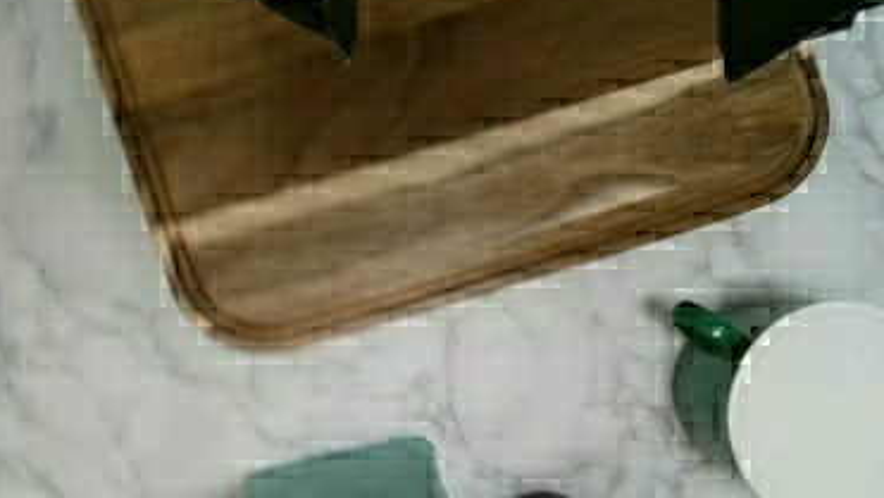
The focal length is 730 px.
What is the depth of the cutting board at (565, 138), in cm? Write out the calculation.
Real size: about 40.7 cm
Opposite edges: (122, 138), (825, 138)
Apparent size = 825 - 122 = 703 px
Depth = focal length * real size / apparent size = 730 * 40.7 / 703 = 42.3 cm
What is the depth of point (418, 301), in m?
0.42
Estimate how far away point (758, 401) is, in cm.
35.6
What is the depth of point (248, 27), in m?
0.42
